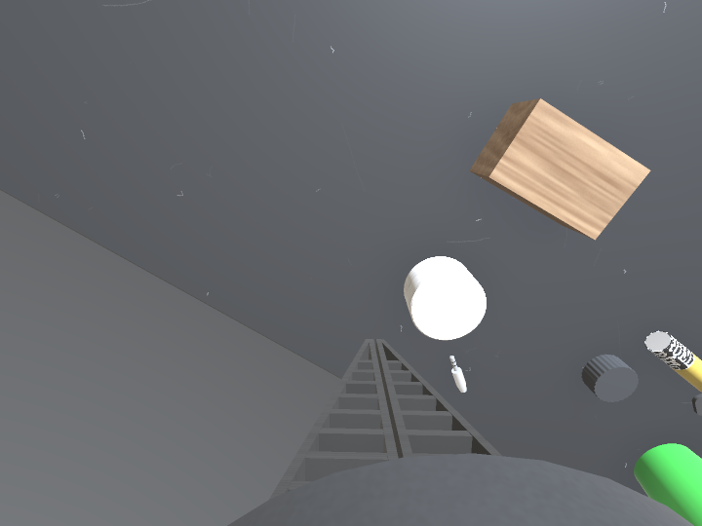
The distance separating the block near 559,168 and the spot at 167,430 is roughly 604 millimetres.
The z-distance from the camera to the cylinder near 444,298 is 235 millimetres.
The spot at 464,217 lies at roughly 251 millimetres from the camera.
